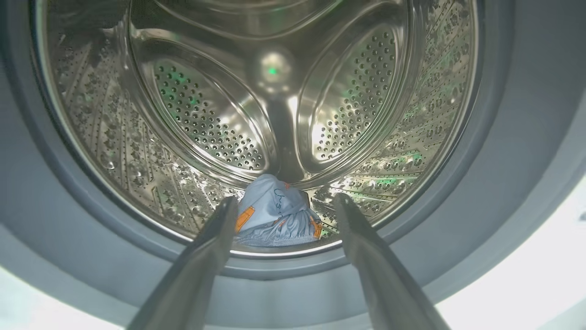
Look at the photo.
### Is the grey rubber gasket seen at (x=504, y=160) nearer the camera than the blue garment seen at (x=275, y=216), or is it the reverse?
The grey rubber gasket, by the look of it.

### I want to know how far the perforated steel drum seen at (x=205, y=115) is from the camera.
It's 428 millimetres away.

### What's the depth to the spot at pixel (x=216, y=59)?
That's 387 millimetres.

